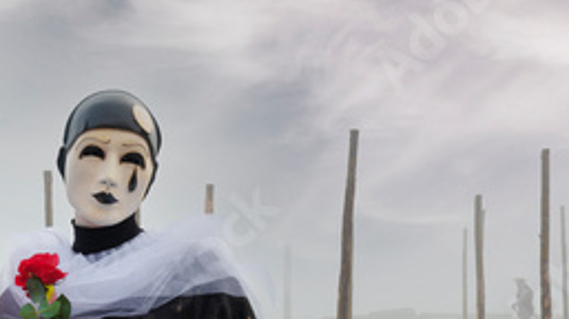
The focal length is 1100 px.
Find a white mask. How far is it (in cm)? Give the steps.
Location: (107, 176)
Opposite edges: (89, 227), (125, 131)
Size in the image = √((125 − 89)² + (227 − 131)²) = 103 px
True size ≈ 22.8 cm
Distance = focal length × true size ÷ size in the image = 1100 × 22.8 ÷ 103 = 243.5 cm
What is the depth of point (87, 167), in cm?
247.9
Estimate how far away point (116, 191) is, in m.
2.481
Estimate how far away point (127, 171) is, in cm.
249.3
